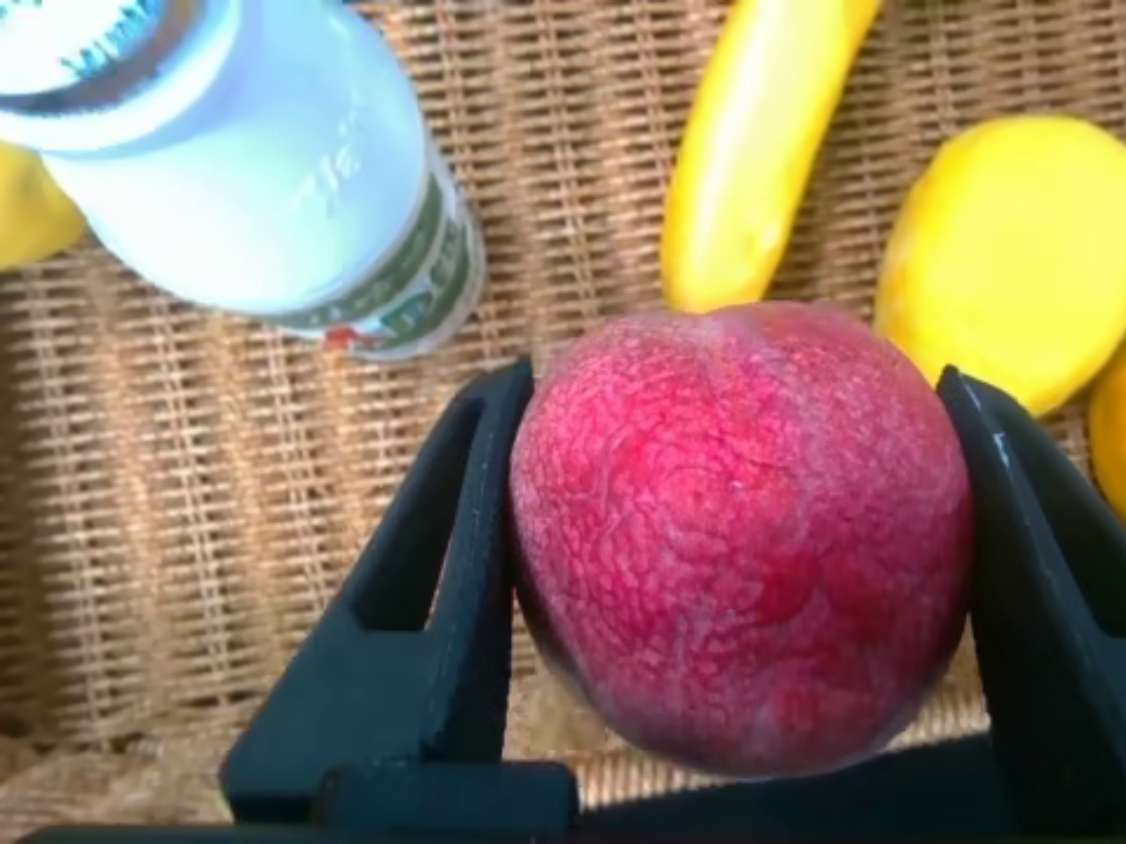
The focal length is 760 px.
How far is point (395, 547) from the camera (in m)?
0.094
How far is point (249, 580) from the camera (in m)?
0.208
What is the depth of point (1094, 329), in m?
0.174
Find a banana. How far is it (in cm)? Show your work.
Pixel: (763, 144)
Edges: (687, 118), (811, 167)
Apparent span = sqrt((811 - 687)^2 + (167 - 118)^2) = 133 px
Real span: about 3.4 cm
Depth = focal length * real span / apparent span = 760 * 3.4 / 133 = 19.4 cm
